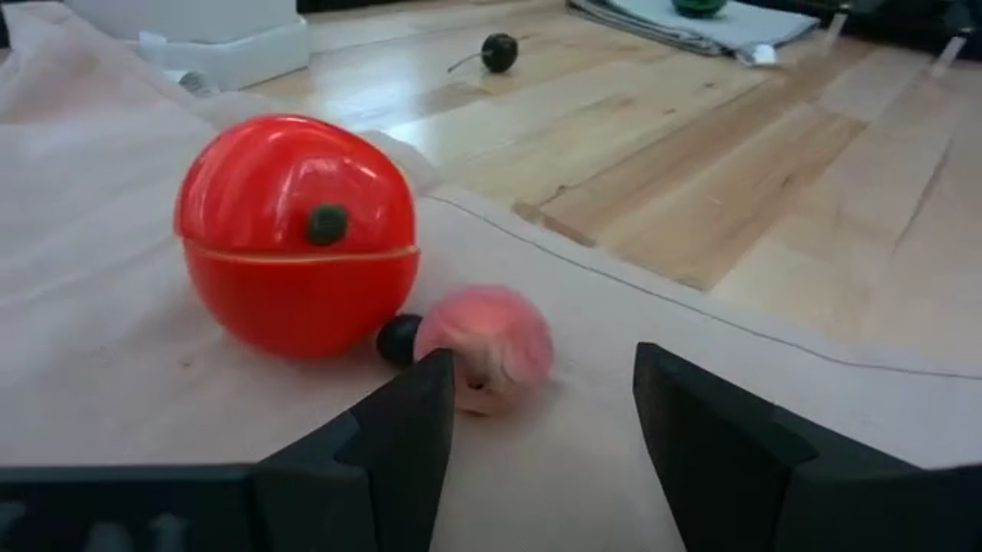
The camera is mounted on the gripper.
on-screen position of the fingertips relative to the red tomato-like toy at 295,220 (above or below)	below
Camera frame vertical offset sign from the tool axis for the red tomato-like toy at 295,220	up
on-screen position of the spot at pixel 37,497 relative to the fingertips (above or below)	below
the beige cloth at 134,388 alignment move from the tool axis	left by 10 cm, then down by 1 cm
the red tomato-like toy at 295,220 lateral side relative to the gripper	left
